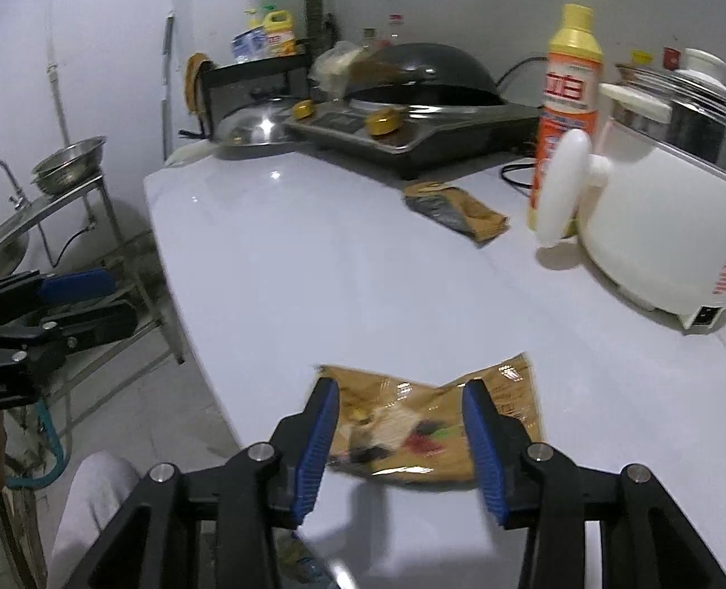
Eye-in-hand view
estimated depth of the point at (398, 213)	36.5 cm
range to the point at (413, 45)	49.1 cm
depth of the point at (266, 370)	21.4 cm
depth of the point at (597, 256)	23.9 cm
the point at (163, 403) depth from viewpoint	103.0 cm
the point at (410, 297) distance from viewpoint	25.7 cm
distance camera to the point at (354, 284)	27.4 cm
